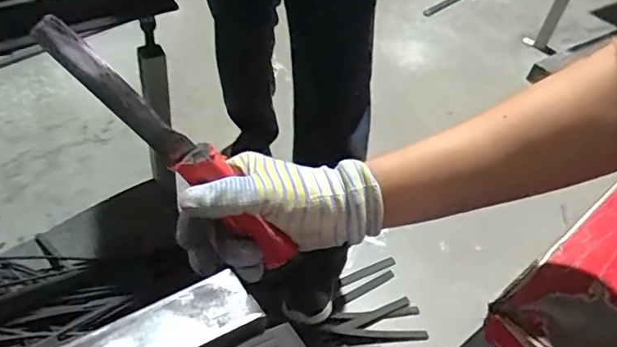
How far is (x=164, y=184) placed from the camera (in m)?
1.429

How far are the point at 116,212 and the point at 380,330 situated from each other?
0.787m

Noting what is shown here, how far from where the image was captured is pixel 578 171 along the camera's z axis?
1.242ft

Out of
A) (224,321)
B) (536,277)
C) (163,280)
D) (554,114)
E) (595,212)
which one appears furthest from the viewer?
(163,280)

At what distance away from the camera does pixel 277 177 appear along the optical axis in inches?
14.45

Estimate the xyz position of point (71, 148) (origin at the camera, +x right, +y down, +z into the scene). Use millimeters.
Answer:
(-780, -81, 1659)

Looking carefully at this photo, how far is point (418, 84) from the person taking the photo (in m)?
2.132

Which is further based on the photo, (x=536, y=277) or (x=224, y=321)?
(x=536, y=277)

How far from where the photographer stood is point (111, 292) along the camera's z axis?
3.837ft

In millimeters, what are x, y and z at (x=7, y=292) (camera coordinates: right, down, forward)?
(-729, 287, 1195)

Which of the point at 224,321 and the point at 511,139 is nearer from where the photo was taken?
the point at 224,321

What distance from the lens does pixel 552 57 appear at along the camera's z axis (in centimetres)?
236.2

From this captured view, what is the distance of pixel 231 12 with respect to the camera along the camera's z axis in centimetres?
138.6

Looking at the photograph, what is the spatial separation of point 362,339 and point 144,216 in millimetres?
697

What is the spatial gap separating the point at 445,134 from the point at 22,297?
1.140 m

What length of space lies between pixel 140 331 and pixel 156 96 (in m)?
0.929

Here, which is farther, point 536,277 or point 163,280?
point 163,280

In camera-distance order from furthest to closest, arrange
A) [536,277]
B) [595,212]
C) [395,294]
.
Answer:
[395,294], [595,212], [536,277]

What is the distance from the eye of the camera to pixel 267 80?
1.624 metres

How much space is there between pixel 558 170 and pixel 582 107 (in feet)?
0.150

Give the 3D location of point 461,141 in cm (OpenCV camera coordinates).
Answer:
(10.9, -2.2, 37.8)

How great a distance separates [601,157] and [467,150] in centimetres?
9.1

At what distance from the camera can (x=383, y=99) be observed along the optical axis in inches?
81.41
